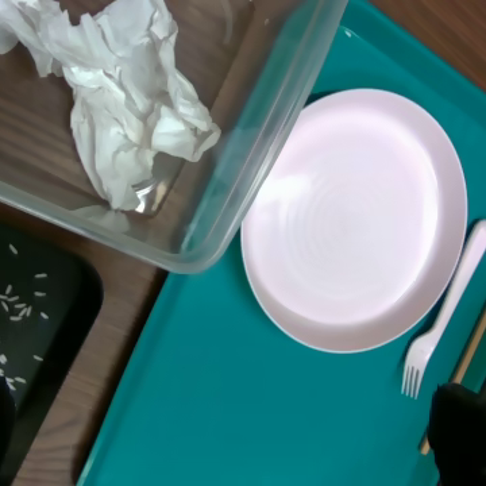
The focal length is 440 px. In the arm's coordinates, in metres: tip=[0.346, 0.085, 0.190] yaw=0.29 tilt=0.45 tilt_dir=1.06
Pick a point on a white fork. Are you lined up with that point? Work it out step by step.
White fork: at (424, 346)
Spot straight below the gripper: (119, 251)
Error right in the image ≈ 0.245 m
Error up in the image ≈ -0.088 m
Image right, in the arm's axes = (cos(yaw), sin(yaw)) = (cos(0.29), sin(0.29)) = (0.958, 0.286)
Image up, in the arm's axes = (-sin(yaw), cos(yaw)) = (-0.286, 0.958)
Move = error right × image right + error up × image up = 0.245 × (0.958, 0.286) + (-0.088) × (-0.286, 0.958) = (0.260, -0.014) m
New position = tip + move = (0.346, 0.085) + (0.260, -0.014) = (0.606, 0.071) m
Length of the move = √(0.260² + (-0.014)²) = 0.260 m
Lined up (within 0.02 m)? 0.260 ≥ 0.02, so no
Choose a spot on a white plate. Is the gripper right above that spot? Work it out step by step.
White plate: at (354, 224)
Spot straight below the gripper: (119, 251)
Error right in the image ≈ 0.171 m
Error up in the image ≈ 0.015 m
Image right, in the arm's axes = (cos(yaw), sin(yaw)) = (cos(0.29), sin(0.29)) = (0.958, 0.286)
Image up, in the arm's axes = (-sin(yaw), cos(yaw)) = (-0.286, 0.958)
Move = error right × image right + error up × image up = 0.171 × (0.958, 0.286) + 0.015 × (-0.286, 0.958) = (0.160, 0.063) m
New position = tip + move = (0.346, 0.085) + (0.160, 0.063) = (0.506, 0.148) m
Length of the move = √(0.160² + 0.063²) = 0.172 m
Lined up (within 0.02 m)? 0.172 ≥ 0.02, so no
